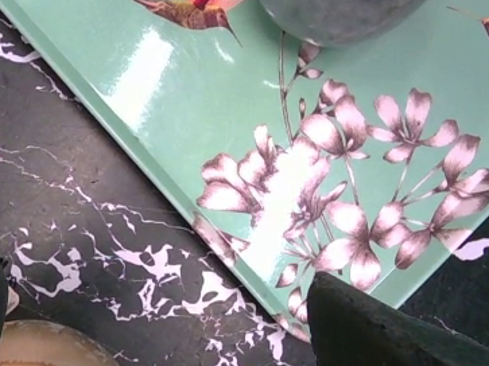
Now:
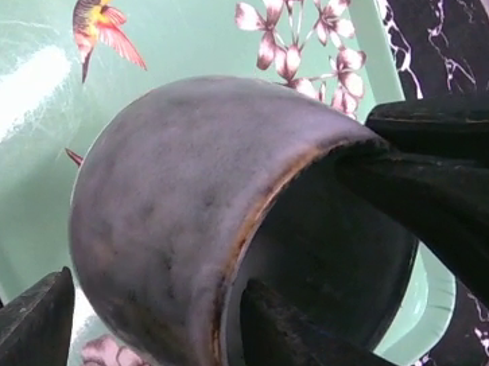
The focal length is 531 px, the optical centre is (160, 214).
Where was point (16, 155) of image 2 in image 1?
[88, 14]
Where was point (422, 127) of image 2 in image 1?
moved
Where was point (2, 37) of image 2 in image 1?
out of view
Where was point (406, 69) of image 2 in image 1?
out of view
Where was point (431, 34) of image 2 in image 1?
out of view
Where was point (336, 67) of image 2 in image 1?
out of view
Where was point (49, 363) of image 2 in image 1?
on the gripper
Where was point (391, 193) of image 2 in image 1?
out of view
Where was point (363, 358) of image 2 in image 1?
on the gripper
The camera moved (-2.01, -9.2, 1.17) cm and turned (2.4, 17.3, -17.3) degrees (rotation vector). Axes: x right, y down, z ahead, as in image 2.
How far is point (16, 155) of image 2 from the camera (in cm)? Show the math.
In image 1: (88, 14)
Lens distortion: small
With the camera's turn undone = (88, 14) rotated by (-2.4, -17.3, 17.3) degrees = (-16, -13)
Disparity in y = -13 - 155 = -168 px
Pixels from centre = -13 - 214 = -227 px
Depth = (focal length * move down - pixels from centre * move ahead) / disparity = (531 * (-9.2) - (-227) * 1.17) / (-168) = (-4885.2 - (-265.59)) / (-168) = -4619.61 / (-168) = 27.5 cm
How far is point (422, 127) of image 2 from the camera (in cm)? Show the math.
In image 1: it moved, so can't triangulate
Depth by eye: about 13.1 cm
